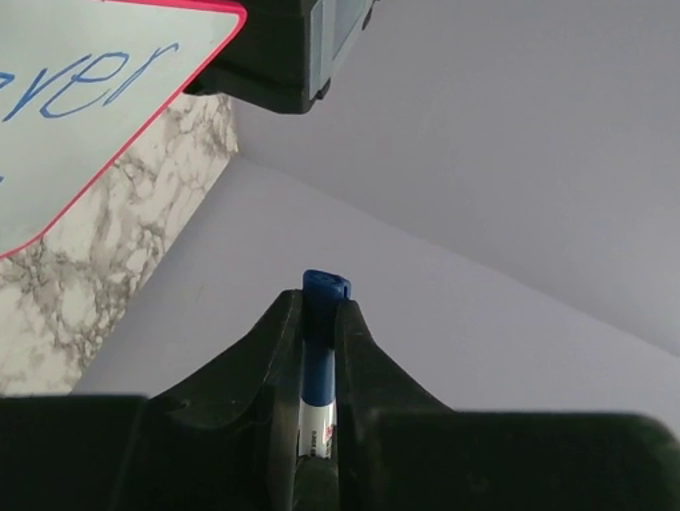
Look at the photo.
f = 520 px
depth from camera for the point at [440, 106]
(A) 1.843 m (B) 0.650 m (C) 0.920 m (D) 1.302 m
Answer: (B)
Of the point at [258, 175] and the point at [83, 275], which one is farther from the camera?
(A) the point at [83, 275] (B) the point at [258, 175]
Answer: (B)
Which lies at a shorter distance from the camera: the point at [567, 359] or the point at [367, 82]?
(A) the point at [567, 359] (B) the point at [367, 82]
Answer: (B)
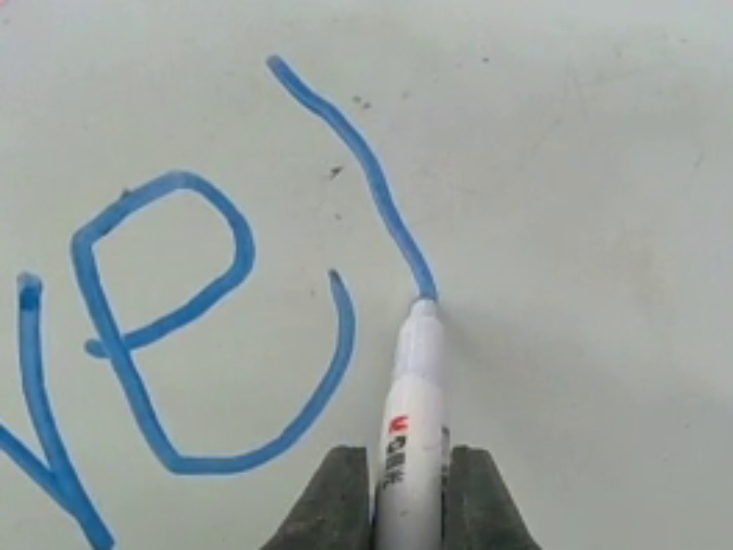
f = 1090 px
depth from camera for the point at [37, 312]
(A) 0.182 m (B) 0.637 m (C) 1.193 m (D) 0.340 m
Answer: (A)
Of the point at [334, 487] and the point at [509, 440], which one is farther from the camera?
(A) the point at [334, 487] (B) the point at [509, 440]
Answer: (B)
